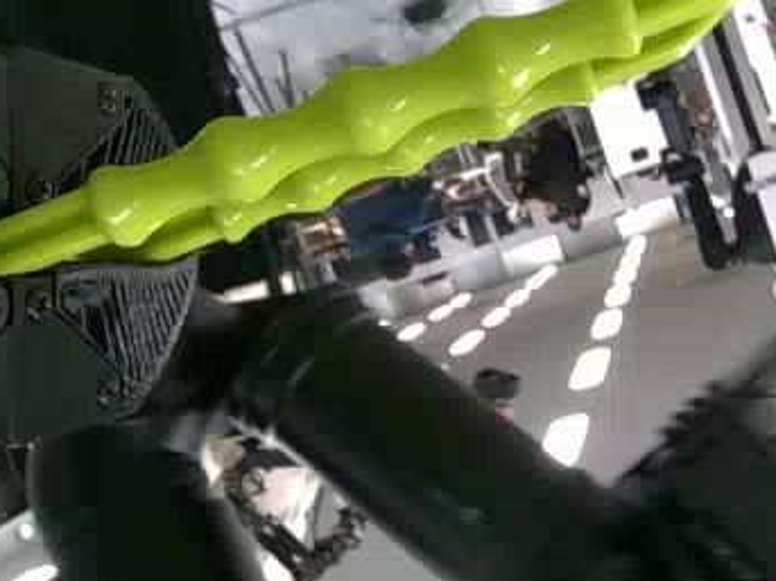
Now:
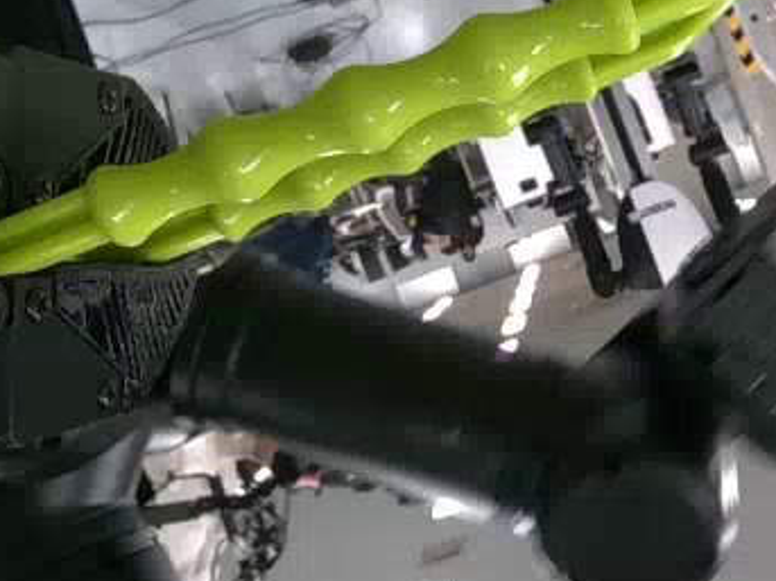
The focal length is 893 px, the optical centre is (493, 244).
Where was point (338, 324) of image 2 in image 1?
moved
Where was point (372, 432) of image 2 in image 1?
moved
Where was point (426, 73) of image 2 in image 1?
moved
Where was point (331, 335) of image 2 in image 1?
moved
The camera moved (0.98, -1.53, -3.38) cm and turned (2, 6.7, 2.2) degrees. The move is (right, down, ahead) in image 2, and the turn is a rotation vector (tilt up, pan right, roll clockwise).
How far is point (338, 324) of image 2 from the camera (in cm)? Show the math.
Match in image 1: it moved, so can't triangulate
Estimated depth ≈ 33.8 cm
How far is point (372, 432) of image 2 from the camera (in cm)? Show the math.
Match in image 1: it moved, so can't triangulate
Estimated depth ≈ 33.0 cm
